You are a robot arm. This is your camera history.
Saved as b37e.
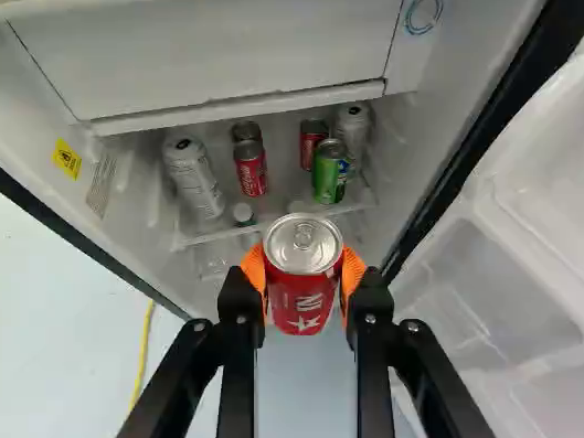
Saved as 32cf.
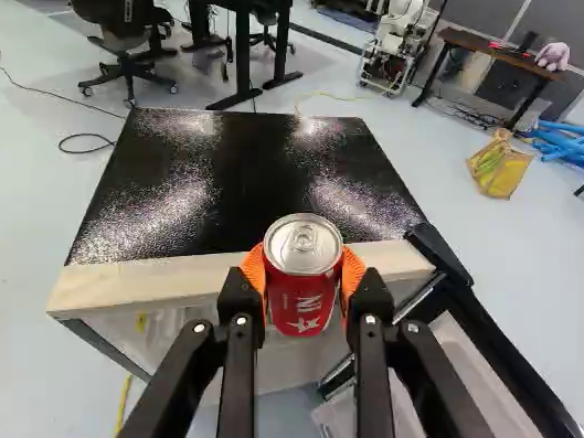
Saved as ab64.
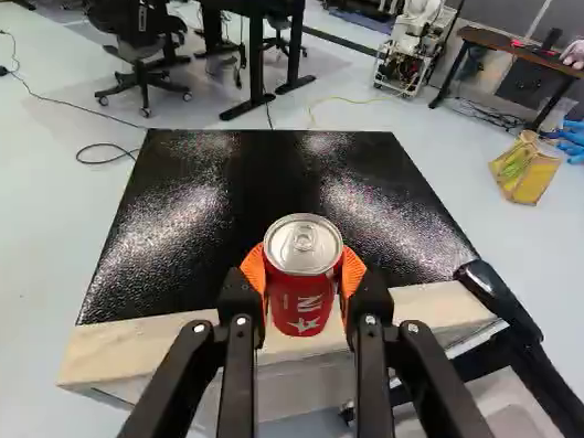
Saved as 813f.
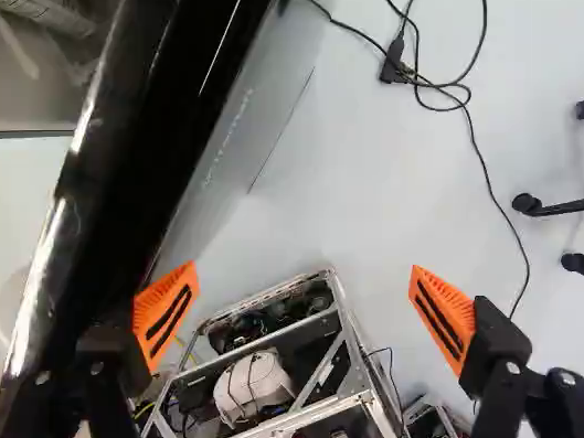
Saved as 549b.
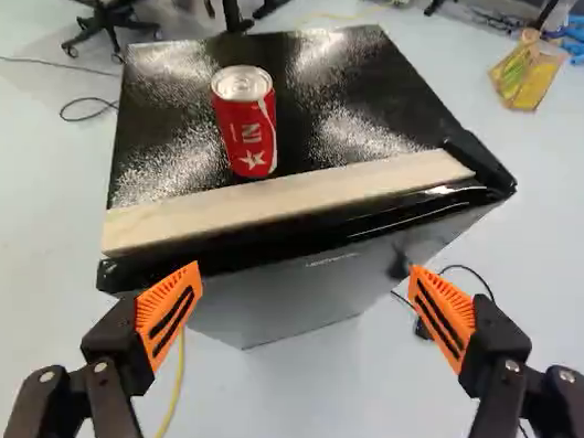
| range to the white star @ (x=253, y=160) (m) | 0.296 |
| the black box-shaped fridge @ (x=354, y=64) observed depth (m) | 0.438 |
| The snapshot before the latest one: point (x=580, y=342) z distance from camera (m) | 1.175 |
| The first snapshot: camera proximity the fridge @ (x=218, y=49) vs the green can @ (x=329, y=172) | fridge |
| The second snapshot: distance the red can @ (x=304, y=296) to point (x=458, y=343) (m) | 0.263 |
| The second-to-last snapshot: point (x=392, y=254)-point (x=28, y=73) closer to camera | point (x=28, y=73) |
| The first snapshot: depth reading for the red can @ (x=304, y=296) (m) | 0.183 |
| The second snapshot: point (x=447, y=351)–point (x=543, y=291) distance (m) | 1.552 |
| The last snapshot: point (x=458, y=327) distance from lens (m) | 0.122 |
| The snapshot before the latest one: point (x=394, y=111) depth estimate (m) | 0.850 |
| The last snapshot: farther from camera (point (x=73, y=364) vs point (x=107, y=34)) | point (x=107, y=34) |
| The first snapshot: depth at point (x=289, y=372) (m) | 0.702 |
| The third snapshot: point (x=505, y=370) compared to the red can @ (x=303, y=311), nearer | red can @ (x=303, y=311) |
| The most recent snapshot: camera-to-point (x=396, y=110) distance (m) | 0.381 |
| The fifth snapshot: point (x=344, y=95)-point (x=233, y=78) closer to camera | point (x=233, y=78) |
